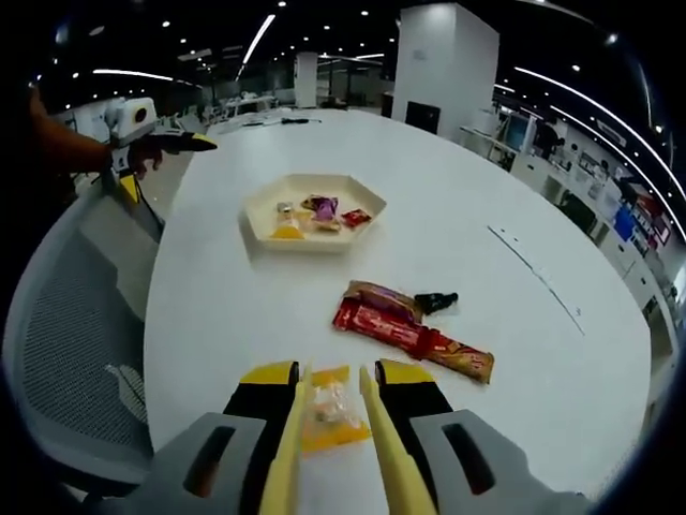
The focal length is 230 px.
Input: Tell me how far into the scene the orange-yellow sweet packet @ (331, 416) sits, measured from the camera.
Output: around 5.4 in
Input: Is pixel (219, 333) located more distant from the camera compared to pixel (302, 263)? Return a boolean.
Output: false
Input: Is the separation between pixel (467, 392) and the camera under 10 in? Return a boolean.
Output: true
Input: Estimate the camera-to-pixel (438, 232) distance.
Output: around 13.6 in
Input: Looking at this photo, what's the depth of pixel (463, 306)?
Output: around 9.5 in
